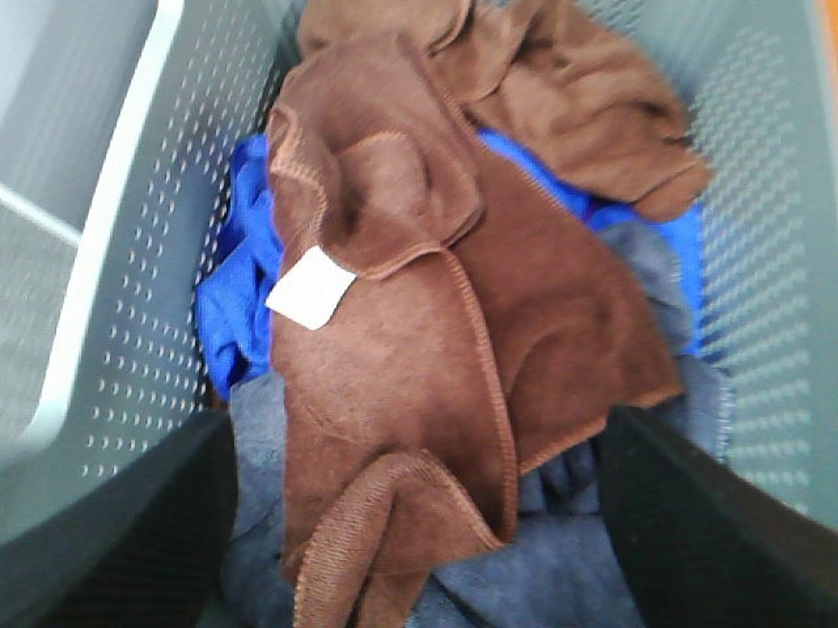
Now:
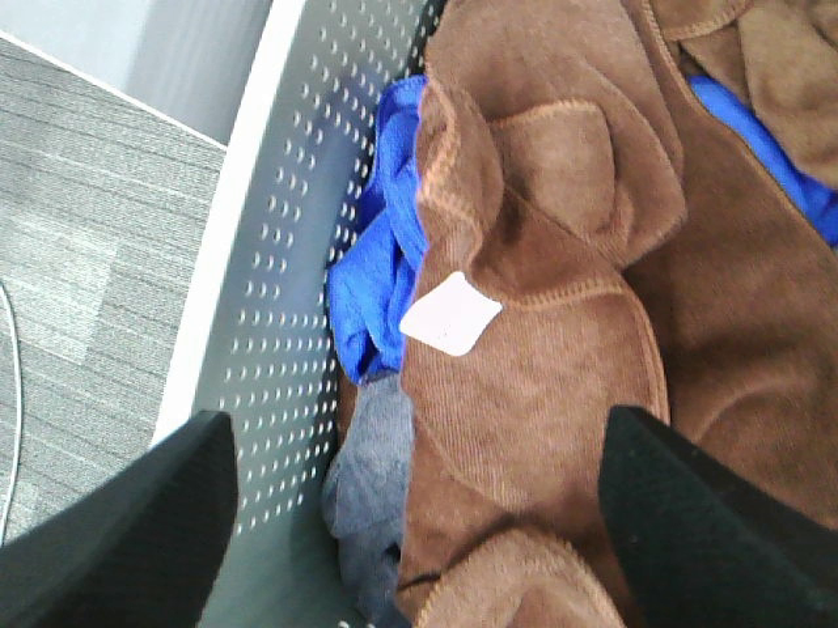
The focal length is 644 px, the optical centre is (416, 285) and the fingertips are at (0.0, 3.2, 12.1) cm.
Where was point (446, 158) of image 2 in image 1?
[292, 140]
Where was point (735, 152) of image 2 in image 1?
[513, 171]
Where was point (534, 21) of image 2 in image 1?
[353, 85]
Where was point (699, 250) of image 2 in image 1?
[498, 239]
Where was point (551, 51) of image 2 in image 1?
[369, 103]
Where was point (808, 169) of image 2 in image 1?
[565, 176]
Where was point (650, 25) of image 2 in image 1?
[441, 89]
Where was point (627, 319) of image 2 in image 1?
[450, 279]
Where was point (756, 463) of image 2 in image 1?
[562, 382]
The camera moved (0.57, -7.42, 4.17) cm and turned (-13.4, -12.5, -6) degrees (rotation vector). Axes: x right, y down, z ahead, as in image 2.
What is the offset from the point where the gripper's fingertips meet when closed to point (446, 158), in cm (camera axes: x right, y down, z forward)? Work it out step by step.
In image 1: (292, 140)
Lens distortion: small
Corrected for the turn = (292, 140) rotated by (13.4, 12.5, 6) degrees = (455, -33)
Parallax in y = -33 - 158 = -191 px
Pixels from centre = -33 - 285 = -318 px
Depth = (focal length * move down - pixels from centre * move ahead) / parallax = (644 * (-7.42) - (-318) * 4.17) / (-191) = (-4778.48 - (-1326.06)) / (-191) = -3452.42 / (-191) = 18.1 cm
Right of the camera = (x - centre x) * depth / focal length = (446 - 416) * 18.1 / 644 = 0.8 cm
Down from the camera = (y - centre y) * depth / focal length = (158 - 285) * 18.1 / 644 = -3.6 cm
From the fingertips = (right, down, depth) - fingertips = (0.8, -3.6, 18.1) - (0.0, 3.2, 12.1) = (0.8, -6.8, 6.0) cm
Between the fingers? no
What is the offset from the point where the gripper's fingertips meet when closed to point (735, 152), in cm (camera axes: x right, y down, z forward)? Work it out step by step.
In image 1: (513, 171)
Lens distortion: small
Corrected for the turn = (513, 171) rotated by (13.4, 12.5, 6) degrees = (700, 13)
Parallax in y = 13 - 152 = -139 px
Pixels from centre = 13 - 285 = -272 px
Depth = (focal length * move down - pixels from centre * move ahead) / parallax = (644 * (-7.42) - (-272) * 4.17) / (-139) = (-4778.48 - (-1134.24)) / (-139) = -3644.24 / (-139) = 26.2 cm
Right of the camera = (x - centre x) * depth / focal length = (735 - 416) * 26.2 / 644 = 13.0 cm
Down from the camera = (y - centre y) * depth / focal length = (152 - 285) * 26.2 / 644 = -5.4 cm
From the fingertips = (right, down, depth) - fingertips = (13.0, -5.4, 26.2) - (0.0, 3.2, 12.1) = (13.0, -8.6, 14.1) cm
Between the fingers? no
